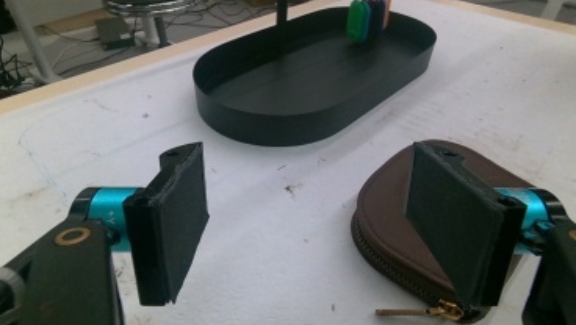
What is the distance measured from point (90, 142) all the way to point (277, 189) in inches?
6.41

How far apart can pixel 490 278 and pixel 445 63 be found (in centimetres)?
37.3

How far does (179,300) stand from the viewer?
0.576 feet

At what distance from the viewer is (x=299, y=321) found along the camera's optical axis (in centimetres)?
17.0

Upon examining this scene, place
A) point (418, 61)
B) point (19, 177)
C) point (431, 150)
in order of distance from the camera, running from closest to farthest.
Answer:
point (431, 150) → point (19, 177) → point (418, 61)

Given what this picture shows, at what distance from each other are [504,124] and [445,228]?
265 millimetres

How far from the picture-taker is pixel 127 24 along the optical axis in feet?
6.66

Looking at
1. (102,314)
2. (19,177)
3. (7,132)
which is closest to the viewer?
(102,314)

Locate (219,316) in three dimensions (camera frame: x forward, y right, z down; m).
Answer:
(0.170, -0.035, 0.078)

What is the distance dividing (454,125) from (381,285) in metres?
0.18

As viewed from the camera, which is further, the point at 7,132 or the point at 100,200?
the point at 7,132

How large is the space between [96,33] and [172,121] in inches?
87.85

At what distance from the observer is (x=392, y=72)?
1.034ft

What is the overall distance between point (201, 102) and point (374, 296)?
199 millimetres

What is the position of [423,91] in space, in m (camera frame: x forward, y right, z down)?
(0.346, 0.136, -0.072)

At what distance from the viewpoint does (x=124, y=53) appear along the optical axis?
1.88 meters

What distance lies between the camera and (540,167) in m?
0.26

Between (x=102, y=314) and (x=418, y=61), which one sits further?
(x=418, y=61)

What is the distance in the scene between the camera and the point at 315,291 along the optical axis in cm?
18.2

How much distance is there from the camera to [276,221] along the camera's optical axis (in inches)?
8.52

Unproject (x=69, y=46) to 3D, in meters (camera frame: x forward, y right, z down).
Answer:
(1.942, -1.284, -0.686)

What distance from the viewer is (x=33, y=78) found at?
1.59 m

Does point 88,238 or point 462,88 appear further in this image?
point 462,88
